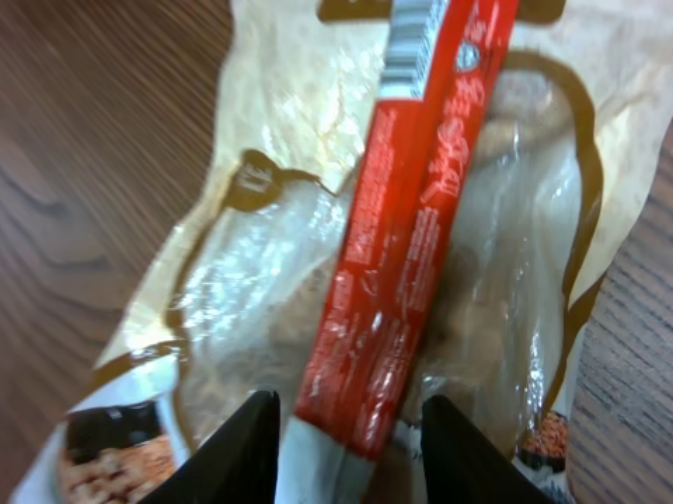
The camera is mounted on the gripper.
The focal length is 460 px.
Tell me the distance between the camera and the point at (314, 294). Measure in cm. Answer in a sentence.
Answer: The picture puts the point at (314, 294) at a depth of 12.9 cm.
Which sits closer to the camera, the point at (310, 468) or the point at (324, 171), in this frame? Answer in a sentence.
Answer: When the point at (310, 468) and the point at (324, 171) are compared by distance to the camera, the closer is the point at (310, 468).
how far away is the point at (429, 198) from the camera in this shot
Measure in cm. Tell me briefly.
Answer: The depth of the point at (429, 198) is 10.6 cm.
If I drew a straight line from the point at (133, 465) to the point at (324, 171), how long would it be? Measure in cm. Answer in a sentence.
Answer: The estimated distance from the point at (324, 171) to the point at (133, 465) is 10.2 cm.
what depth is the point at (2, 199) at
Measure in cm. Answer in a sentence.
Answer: The distance from the camera to the point at (2, 199) is 21.9 cm.
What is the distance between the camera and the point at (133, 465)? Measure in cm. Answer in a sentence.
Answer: The z-distance from the camera to the point at (133, 465) is 13.3 cm.
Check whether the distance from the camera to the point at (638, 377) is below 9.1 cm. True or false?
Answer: false
